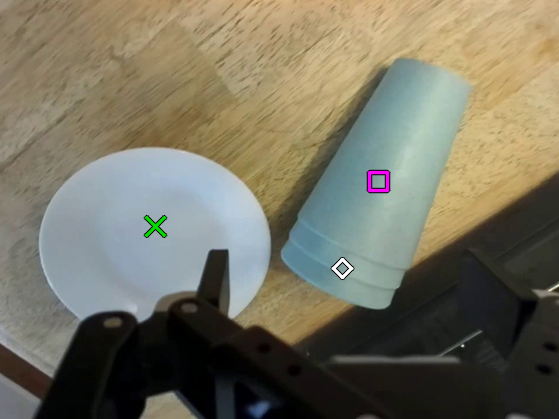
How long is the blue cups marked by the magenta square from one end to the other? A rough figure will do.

16 cm

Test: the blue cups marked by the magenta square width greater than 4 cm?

yep

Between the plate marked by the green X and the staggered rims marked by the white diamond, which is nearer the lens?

the staggered rims

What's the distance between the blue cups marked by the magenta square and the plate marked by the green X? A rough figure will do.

17 cm

